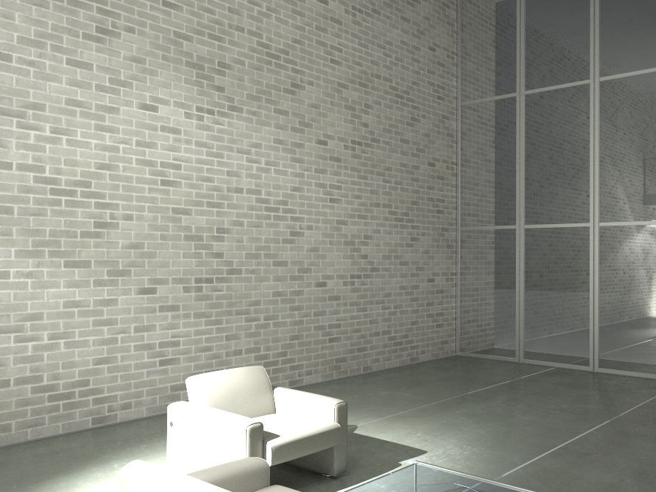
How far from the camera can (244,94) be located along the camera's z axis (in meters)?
7.08

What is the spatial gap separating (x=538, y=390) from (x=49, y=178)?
224 inches

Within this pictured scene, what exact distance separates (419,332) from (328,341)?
6.48 ft

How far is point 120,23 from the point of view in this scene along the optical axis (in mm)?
5982

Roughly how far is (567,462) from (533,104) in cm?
603

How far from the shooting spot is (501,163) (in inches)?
385

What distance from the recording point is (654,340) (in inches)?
327

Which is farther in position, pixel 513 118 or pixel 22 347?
pixel 513 118

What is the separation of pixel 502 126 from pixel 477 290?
252 cm

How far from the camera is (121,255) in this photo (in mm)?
5969

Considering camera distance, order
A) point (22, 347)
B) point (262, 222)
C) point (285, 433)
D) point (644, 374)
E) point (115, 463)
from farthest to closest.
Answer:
point (644, 374)
point (262, 222)
point (22, 347)
point (115, 463)
point (285, 433)

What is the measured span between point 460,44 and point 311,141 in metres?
3.88

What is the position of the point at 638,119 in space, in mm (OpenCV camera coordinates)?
(4065, -1659, 8486)

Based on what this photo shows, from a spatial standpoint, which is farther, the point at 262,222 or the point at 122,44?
the point at 262,222

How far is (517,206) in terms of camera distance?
959cm

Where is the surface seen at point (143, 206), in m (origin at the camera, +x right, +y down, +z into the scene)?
(-1.75, -0.37, 6.14)

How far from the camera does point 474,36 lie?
10.1 m

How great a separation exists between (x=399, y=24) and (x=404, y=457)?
640cm

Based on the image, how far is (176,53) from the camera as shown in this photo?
21.1 ft

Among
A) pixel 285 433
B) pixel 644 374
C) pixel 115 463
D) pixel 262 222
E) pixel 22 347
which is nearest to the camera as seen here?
pixel 285 433

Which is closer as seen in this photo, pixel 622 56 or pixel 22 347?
pixel 22 347

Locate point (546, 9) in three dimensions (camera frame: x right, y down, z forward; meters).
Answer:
(3.15, -3.42, 9.37)

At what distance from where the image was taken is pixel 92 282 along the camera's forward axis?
575 cm
